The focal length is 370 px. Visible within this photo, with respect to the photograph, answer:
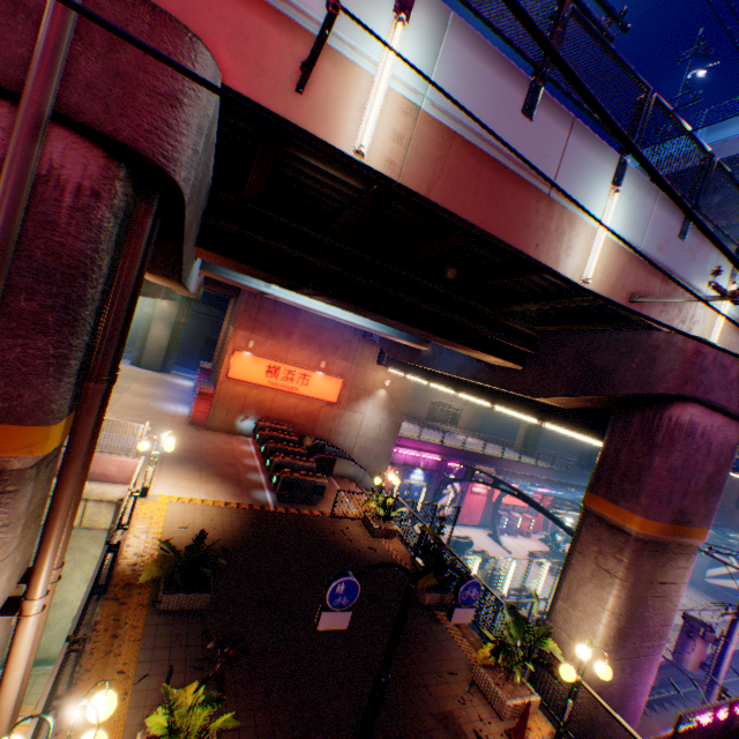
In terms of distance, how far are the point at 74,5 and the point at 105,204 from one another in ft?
7.33

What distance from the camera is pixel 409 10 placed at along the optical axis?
5082mm

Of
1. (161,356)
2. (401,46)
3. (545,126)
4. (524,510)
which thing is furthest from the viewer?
(524,510)

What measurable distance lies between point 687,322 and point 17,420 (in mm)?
12469

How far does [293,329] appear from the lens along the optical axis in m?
21.7

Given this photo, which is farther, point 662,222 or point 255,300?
point 255,300

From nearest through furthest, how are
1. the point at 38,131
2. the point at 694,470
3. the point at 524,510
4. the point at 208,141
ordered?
the point at 38,131 → the point at 208,141 → the point at 694,470 → the point at 524,510

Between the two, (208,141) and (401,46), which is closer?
(208,141)

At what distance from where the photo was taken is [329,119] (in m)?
4.95

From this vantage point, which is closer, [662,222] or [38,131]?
[38,131]

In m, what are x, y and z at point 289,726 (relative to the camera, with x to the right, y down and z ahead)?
(-1.40, 6.21, 6.43)

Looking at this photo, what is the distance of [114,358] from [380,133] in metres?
4.69

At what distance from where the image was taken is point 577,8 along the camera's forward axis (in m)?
7.24

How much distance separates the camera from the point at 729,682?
2502 centimetres

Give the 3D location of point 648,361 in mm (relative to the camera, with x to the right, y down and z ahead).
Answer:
(6391, -172, 8469)

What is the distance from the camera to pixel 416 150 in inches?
217

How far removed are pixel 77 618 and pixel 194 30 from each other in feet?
27.9

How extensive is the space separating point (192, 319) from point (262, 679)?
4074 centimetres

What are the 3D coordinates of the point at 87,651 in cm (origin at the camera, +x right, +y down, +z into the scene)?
(-507, 507, 663)

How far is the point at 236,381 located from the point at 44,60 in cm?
1877

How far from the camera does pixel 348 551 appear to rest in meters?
12.6

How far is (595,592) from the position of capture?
28.9 ft

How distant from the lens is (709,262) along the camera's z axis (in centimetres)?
888
